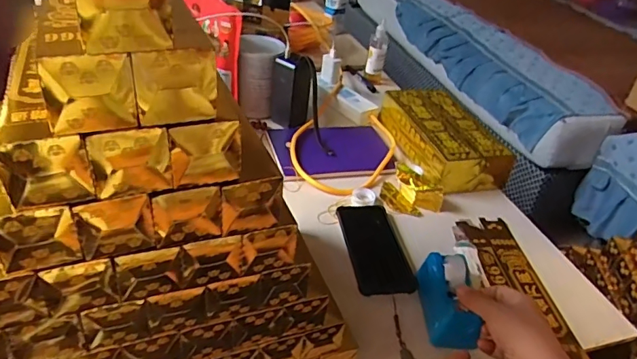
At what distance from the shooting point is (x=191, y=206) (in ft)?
1.026

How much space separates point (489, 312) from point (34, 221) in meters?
0.407

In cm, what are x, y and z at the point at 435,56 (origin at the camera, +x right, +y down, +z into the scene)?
(46.0, -48.2, 189.0)

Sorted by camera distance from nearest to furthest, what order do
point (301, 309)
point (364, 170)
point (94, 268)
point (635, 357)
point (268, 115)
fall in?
point (94, 268)
point (301, 309)
point (635, 357)
point (364, 170)
point (268, 115)

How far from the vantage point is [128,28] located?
0.236 meters

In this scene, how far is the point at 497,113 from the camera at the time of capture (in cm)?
152.7

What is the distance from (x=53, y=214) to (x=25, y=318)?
0.280 feet

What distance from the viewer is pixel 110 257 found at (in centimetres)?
30.8

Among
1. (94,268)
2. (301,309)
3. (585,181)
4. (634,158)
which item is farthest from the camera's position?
(585,181)

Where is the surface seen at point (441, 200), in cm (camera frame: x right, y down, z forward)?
(19.3, 3.3, 75.2)

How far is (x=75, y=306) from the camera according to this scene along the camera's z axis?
1.053 ft

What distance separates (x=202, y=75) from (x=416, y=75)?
182.6 cm

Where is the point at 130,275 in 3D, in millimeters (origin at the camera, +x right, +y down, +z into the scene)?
(-126, 64, 322)

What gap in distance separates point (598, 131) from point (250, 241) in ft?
4.290

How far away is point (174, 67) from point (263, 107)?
0.682m

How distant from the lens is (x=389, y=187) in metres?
0.798

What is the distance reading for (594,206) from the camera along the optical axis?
56.56 inches

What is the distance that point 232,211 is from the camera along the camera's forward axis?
32.8cm

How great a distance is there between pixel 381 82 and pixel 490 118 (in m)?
0.584

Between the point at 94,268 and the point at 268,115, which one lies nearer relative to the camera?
the point at 94,268

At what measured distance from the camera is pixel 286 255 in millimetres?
374

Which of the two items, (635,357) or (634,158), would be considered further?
(634,158)

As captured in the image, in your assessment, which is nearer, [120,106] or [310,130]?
[120,106]
